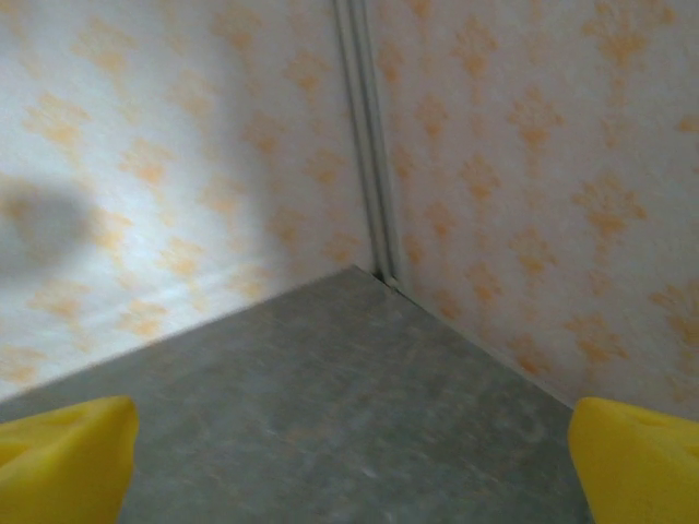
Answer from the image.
[INFO] lens-to-point column 58, row 258 distance: 19.0in
[INFO] point column 483, row 465 or point column 104, row 300 in front: point column 483, row 465
[INFO] distance camera to point column 342, row 452: 13.7in
